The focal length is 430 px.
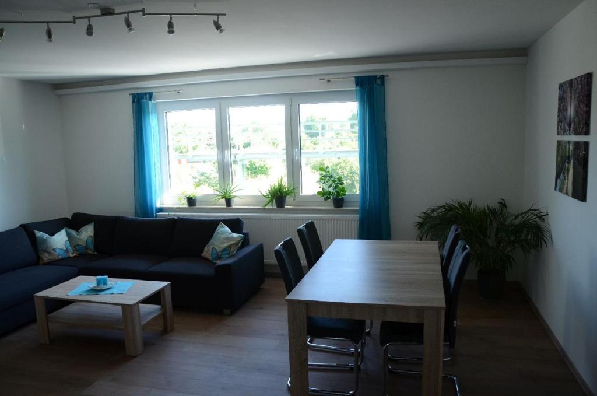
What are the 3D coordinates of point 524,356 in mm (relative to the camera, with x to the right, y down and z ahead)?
(1738, 1217, 3279)

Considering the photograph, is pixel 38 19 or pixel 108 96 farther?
pixel 108 96

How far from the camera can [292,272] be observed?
2988mm

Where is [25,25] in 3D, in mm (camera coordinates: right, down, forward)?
(-1994, -1260, 3119)

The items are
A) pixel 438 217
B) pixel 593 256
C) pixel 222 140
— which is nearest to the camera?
pixel 593 256

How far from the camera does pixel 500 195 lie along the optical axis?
476 centimetres

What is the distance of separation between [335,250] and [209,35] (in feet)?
6.95

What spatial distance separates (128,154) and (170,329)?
2.93m

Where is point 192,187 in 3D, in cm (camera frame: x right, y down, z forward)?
(-145, -14, 584)

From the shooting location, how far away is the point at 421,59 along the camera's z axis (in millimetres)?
4773

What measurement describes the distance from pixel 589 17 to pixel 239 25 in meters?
2.47

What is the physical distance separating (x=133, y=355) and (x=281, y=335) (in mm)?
1236

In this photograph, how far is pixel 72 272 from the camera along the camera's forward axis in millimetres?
4590

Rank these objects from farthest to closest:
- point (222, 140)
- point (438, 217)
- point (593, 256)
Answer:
point (222, 140), point (438, 217), point (593, 256)

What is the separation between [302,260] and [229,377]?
234 cm

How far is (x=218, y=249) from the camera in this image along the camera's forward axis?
4.60m

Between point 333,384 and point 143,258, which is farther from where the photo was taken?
point 143,258

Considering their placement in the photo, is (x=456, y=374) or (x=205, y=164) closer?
(x=456, y=374)

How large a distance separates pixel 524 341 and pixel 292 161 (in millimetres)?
3176

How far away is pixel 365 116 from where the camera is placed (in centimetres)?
492

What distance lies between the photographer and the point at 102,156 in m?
6.05

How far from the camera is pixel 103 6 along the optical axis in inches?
110

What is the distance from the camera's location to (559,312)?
3.43 meters
